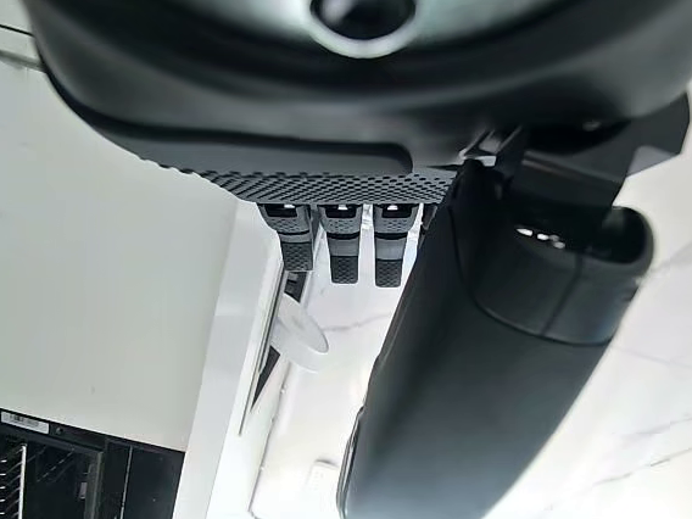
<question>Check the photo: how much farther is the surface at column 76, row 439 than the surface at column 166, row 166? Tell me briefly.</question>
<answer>Estimated 15.6 inches.</answer>
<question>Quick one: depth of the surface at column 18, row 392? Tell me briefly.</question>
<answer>It's about 18.0 inches away.</answer>
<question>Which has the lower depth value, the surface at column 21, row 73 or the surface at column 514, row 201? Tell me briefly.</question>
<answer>the surface at column 514, row 201</answer>
